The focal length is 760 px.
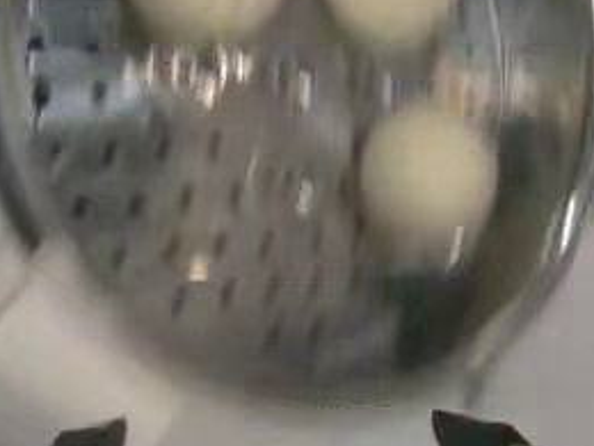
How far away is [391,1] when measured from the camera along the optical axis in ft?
1.17

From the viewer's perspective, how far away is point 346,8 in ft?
1.20

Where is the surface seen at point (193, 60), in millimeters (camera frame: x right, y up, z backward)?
(-48, 73, -343)

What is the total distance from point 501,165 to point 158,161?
17.4 cm

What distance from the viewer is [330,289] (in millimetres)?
384

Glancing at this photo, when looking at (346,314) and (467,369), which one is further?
(346,314)

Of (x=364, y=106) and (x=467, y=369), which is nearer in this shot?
(x=467, y=369)

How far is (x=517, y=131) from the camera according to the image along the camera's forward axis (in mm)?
393

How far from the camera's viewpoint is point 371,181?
0.37 metres

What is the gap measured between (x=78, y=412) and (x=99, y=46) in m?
0.15

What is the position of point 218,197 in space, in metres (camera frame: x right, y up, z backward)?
(-0.037, 0.011, -0.353)

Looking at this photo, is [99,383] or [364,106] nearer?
[99,383]

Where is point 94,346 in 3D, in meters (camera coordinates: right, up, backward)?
(-0.073, -0.045, -0.267)

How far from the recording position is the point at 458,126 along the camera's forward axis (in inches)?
14.45

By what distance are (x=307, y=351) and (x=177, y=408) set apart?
0.325ft

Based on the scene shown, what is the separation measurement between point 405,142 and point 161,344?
6.21 inches

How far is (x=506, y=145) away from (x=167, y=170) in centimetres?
17.5

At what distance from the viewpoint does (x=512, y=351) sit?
0.62m

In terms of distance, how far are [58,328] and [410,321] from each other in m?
0.17

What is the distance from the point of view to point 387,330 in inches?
14.55

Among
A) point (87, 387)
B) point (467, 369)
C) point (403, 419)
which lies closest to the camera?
point (87, 387)

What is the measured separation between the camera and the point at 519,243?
368mm

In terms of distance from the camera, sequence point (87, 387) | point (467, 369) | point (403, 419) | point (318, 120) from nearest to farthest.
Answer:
1. point (87, 387)
2. point (467, 369)
3. point (318, 120)
4. point (403, 419)
